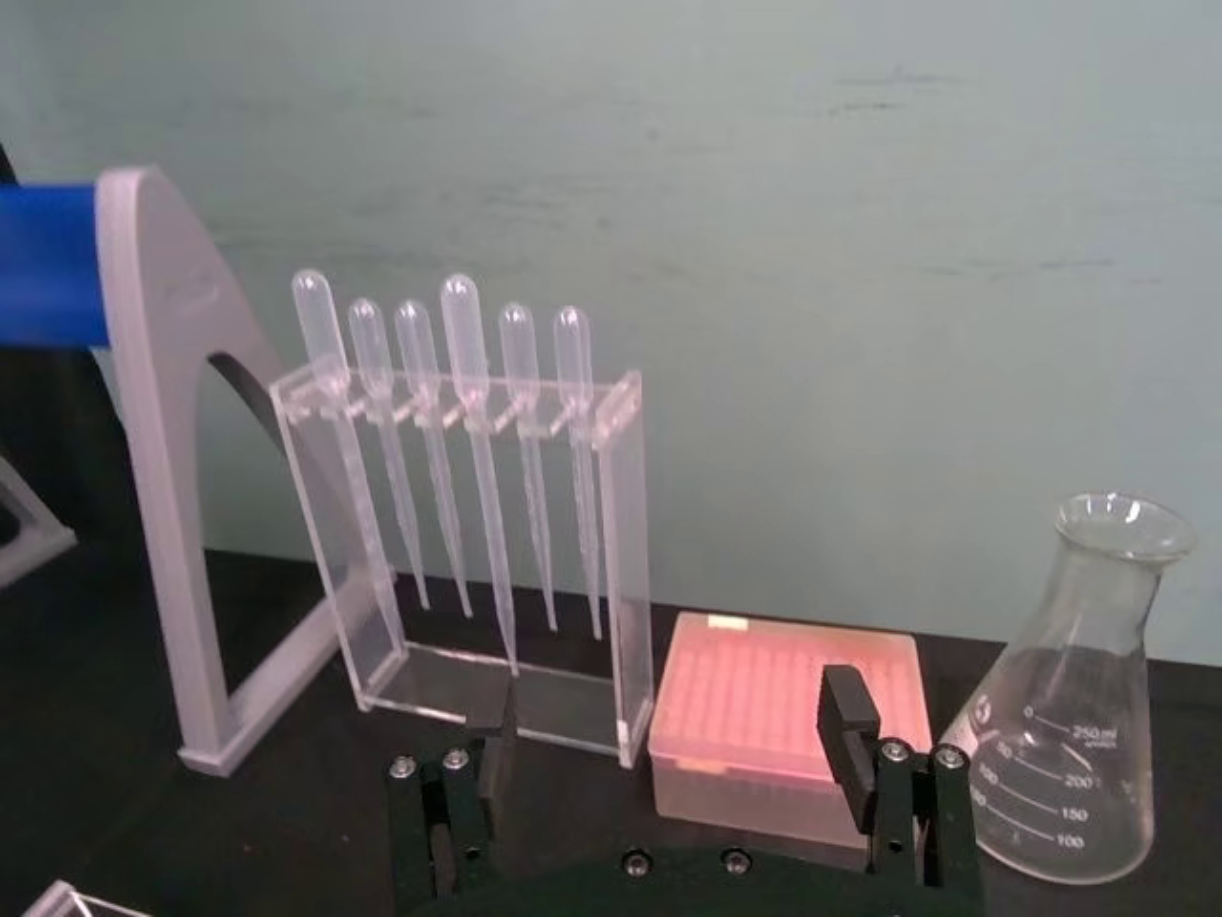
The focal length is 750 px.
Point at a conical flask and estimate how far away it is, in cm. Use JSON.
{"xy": [1070, 726], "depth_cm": 28.1}
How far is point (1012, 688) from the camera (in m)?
0.30
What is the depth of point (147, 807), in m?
0.36
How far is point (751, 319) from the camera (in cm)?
67.6
